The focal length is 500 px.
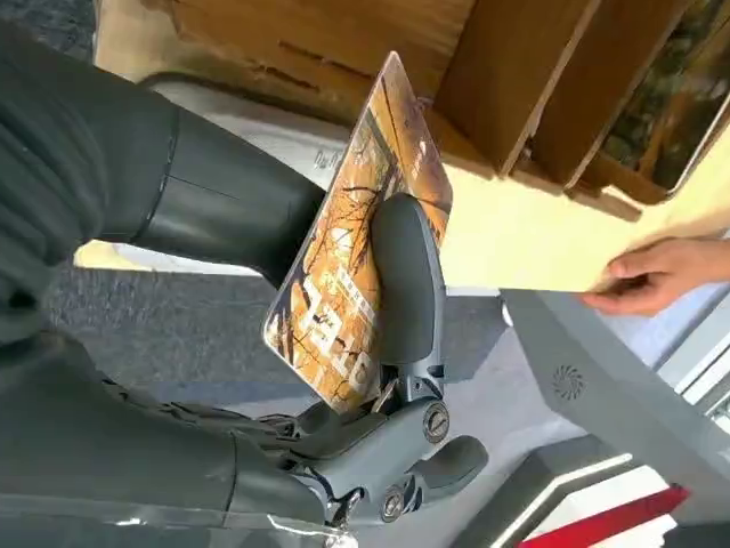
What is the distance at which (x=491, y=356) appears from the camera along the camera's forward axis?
80.28 inches

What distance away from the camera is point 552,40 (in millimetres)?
150

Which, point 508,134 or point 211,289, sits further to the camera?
point 211,289

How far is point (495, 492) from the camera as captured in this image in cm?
322.0

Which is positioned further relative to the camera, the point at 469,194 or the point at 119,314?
the point at 119,314

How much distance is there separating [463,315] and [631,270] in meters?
1.28

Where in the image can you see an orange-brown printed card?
(351, 285)

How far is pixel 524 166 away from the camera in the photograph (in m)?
0.17

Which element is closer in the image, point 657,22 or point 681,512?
point 657,22

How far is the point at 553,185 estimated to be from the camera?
0.557ft

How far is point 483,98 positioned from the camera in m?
0.18

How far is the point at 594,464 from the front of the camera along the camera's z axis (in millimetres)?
3068

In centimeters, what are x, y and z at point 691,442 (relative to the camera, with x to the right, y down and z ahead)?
(69.1, 35.6, 99.0)

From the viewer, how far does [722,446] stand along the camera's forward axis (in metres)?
1.00

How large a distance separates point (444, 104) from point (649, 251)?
37.8 cm

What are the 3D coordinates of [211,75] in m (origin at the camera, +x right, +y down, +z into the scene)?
(-0.058, -0.075, 0.190)

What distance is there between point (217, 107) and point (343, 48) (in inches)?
2.09

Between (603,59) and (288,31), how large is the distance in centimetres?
10.6
